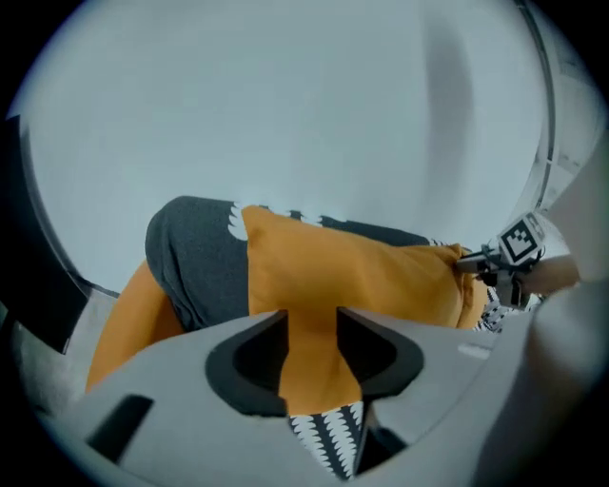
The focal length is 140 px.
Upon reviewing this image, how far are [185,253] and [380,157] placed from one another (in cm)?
41.9

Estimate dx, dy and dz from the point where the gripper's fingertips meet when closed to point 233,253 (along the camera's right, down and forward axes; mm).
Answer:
(-134, -35, 118)

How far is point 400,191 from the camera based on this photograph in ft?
1.014

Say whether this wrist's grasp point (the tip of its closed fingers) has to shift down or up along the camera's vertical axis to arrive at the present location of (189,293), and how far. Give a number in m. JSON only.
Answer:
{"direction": "down", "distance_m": 0.046}

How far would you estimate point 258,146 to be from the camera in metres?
0.202

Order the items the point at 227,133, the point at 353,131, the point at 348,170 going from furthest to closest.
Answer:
1. the point at 348,170
2. the point at 353,131
3. the point at 227,133

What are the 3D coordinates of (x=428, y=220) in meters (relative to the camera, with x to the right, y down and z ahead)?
(0.403, -0.076, 0.392)

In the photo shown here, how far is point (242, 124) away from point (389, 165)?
294 mm

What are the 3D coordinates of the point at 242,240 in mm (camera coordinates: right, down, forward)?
(-109, -4, 226)

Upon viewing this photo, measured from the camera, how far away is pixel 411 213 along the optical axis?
35.9 cm

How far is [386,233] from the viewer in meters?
0.349

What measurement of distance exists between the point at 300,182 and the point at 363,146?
0.464ft

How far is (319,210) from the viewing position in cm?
29.4

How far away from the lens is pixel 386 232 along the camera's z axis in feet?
1.150

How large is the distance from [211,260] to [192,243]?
0.046 m

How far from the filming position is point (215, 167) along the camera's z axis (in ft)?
0.670

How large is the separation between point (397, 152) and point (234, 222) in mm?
353

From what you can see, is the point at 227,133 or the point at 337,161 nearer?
the point at 227,133

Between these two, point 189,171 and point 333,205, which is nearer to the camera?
point 189,171

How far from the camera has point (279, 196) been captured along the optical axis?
0.856 feet

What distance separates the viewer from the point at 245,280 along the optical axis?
0.236 metres

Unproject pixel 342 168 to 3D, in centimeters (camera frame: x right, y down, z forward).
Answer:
(6.6, -14.3, 25.4)

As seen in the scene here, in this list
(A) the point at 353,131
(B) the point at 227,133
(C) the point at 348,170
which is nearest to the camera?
(B) the point at 227,133

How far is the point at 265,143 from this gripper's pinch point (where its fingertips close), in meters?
0.247

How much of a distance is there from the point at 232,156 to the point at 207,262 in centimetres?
18.8

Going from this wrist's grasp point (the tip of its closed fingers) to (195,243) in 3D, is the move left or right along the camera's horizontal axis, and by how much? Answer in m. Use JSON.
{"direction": "left", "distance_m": 0.203}
